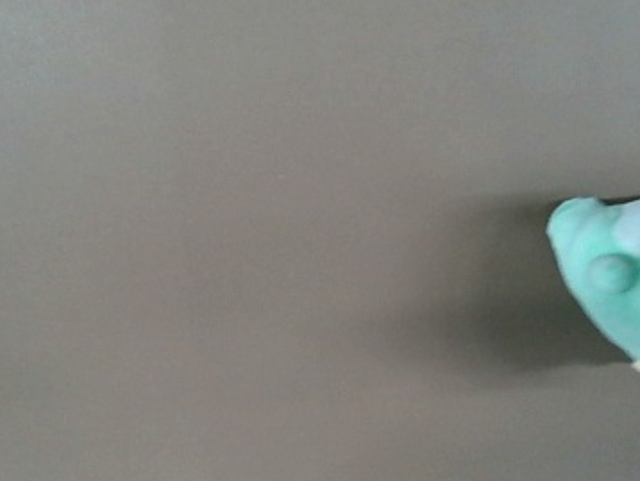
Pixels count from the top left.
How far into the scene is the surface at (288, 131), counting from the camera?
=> 465 millimetres
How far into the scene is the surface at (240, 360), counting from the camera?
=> 501 millimetres
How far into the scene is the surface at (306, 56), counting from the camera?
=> 454 millimetres
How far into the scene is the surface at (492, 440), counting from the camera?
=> 529 millimetres
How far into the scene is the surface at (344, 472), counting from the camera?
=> 529 millimetres
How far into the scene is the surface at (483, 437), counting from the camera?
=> 528 millimetres
